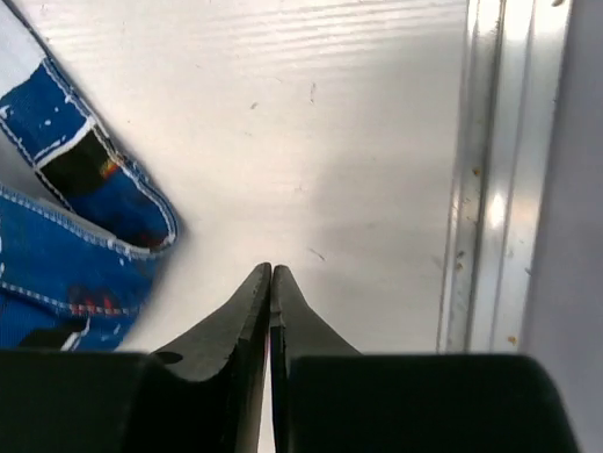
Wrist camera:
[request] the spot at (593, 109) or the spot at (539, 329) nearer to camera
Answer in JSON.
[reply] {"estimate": "spot at (593, 109)"}
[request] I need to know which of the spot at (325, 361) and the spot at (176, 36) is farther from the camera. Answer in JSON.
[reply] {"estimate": "spot at (176, 36)"}
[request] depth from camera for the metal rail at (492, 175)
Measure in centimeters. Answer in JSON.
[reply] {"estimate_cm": 16.9}
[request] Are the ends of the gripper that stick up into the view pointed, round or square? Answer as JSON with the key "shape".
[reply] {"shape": "pointed"}
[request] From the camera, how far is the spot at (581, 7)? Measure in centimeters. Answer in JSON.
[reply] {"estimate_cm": 14.3}
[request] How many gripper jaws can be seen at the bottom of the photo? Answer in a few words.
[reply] Two jaws
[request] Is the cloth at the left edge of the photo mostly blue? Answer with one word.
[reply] Yes
